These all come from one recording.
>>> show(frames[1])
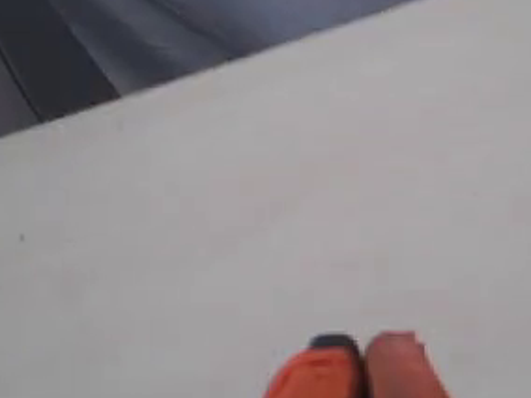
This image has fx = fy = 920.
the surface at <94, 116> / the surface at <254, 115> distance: 0.149 meters
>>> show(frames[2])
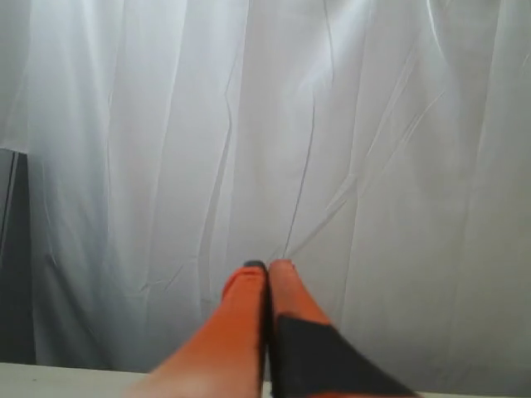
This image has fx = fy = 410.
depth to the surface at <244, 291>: 0.095 meters
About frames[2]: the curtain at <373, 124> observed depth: 0.698 meters
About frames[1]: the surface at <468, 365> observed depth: 0.368 meters
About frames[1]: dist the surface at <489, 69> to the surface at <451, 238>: 0.161 meters
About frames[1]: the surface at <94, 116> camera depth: 0.701 meters
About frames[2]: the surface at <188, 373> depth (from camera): 0.065 meters
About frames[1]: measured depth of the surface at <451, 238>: 0.435 meters
